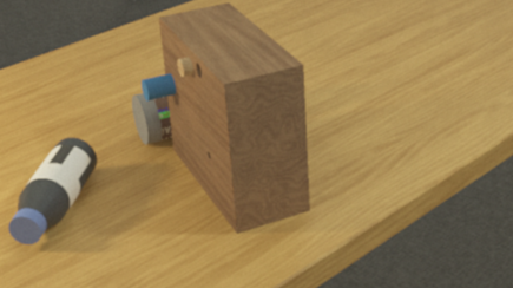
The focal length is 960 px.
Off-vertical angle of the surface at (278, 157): 0°
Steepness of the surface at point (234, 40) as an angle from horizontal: 0°
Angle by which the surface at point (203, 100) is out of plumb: 0°
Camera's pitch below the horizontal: 30°
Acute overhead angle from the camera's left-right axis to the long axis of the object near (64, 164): 79°
